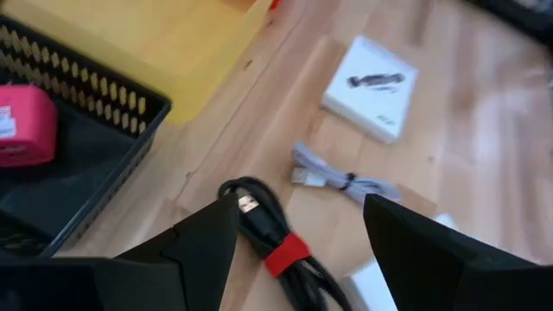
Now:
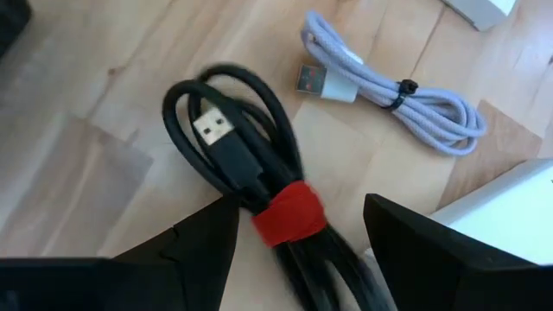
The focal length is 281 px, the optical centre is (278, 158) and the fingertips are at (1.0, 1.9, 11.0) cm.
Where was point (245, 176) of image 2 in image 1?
[268, 228]
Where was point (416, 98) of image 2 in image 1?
[359, 183]
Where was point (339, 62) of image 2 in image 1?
[314, 165]
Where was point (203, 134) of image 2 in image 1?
[243, 207]
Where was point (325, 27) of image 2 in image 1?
[304, 148]
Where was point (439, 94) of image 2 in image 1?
[371, 180]
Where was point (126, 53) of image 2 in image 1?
[196, 164]
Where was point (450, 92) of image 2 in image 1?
[378, 179]
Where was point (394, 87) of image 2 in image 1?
[344, 177]
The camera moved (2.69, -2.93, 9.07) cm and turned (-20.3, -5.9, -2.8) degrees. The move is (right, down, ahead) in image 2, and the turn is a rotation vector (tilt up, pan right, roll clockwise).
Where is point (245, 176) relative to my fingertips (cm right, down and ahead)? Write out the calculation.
In image 1: (268, 228)
Lens distortion: small
Without the rotation = (268, 228) rotated by (20.3, 5.9, 2.8) degrees = (296, 127)
Shift in x = 296 - 245 = 51 px
Pixels from centre = 296 - 278 = 18 px
Depth = (focal length × move right - pixels from centre × move ahead) / shift = (281 × 2.69 - 18 × 9.07) / 51 = (755.89 - 163.26) / 51 = 592.63 / 51 = 11.6 cm
Right of the camera = (x - centre x) × depth / focal length = (245 - 278) × 11.6 / 281 = -1.4 cm
Down from the camera = (y - centre y) × depth / focal length = (176 - 158) × 11.6 / 281 = 0.7 cm
Offset = (right, down, depth) - fingertips = (-1.4, 0.7, 11.6) - (1.0, 1.9, 11.0) = (-2.4, -1.2, 0.6) cm
If I closed now, would that point be between the fingertips? maybe
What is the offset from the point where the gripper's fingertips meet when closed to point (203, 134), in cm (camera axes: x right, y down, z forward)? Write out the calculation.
In image 1: (243, 207)
Lens distortion: small
Without the rotation = (243, 207) rotated by (20.3, 5.9, 2.8) degrees = (272, 105)
Shift in x = 272 - 203 = 69 px
Pixels from centre = 272 - 278 = -6 px
Depth = (focal length × move right - pixels from centre × move ahead) / shift = (281 × 2.69 - (-6) × 9.07) / 69 = (755.89 - (-54.42)) / 69 = 810.31 / 69 = 11.7 cm
Right of the camera = (x - centre x) × depth / focal length = (203 - 278) × 11.7 / 281 = -3.1 cm
Down from the camera = (y - centre y) × depth / focal length = (134 - 158) × 11.7 / 281 = -1.0 cm
Offset = (right, down, depth) - fingertips = (-3.1, -1.0, 11.7) - (1.0, 1.9, 11.0) = (-4.1, -2.9, 0.7) cm
If I closed now, would that point be between the fingertips? no
